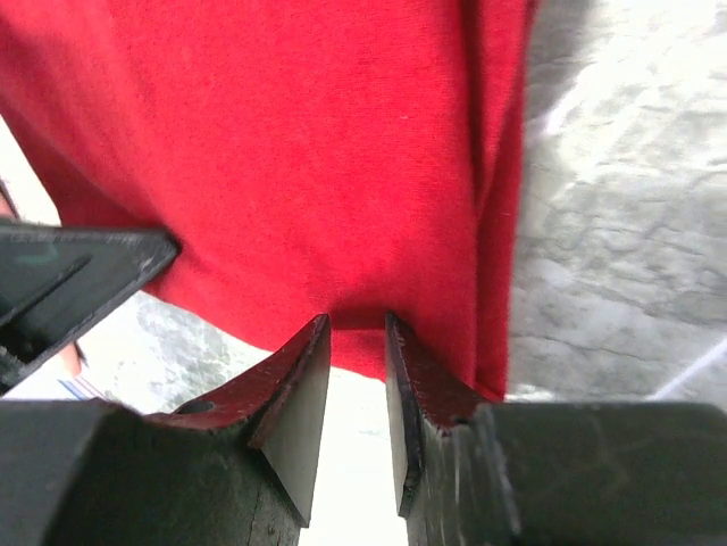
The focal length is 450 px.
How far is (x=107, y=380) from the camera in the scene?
0.48 m

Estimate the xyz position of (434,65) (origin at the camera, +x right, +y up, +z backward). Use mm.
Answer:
(14, 45, -98)

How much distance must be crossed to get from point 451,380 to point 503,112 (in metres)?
0.06

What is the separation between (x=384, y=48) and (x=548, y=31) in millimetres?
35

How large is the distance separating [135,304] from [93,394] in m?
0.33

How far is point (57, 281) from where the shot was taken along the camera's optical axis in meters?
0.19

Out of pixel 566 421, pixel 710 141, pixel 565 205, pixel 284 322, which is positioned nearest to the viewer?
pixel 566 421

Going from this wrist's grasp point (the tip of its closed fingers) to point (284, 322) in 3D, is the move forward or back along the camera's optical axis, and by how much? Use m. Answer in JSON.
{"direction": "forward", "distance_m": 0.032}

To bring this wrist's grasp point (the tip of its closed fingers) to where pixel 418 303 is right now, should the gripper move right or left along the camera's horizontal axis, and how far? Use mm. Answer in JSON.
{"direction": "right", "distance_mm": 19}

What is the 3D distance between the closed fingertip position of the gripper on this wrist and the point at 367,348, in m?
0.01

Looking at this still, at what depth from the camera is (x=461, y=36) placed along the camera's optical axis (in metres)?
0.09

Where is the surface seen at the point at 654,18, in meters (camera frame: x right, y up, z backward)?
(0.052, 0.046, -0.081)

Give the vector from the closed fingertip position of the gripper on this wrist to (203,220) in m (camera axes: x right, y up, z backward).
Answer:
(-0.062, 0.039, -0.028)

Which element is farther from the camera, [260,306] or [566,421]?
[260,306]

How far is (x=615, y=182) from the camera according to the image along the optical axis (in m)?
0.10

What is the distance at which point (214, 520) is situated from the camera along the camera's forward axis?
56 millimetres

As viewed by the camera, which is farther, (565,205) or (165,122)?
(165,122)

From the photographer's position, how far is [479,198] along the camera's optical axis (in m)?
0.11

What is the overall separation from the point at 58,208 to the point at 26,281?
68 mm

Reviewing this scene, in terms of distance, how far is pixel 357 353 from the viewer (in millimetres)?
165

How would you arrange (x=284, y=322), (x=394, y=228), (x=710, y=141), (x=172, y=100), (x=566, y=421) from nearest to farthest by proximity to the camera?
1. (x=566, y=421)
2. (x=710, y=141)
3. (x=394, y=228)
4. (x=172, y=100)
5. (x=284, y=322)

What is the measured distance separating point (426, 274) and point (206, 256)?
10.9cm

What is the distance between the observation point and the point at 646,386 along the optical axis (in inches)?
4.49

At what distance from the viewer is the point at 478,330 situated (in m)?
0.13

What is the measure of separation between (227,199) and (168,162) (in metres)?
0.03

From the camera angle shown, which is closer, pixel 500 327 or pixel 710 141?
pixel 710 141

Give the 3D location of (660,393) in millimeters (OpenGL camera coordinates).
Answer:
(73, -31, -113)
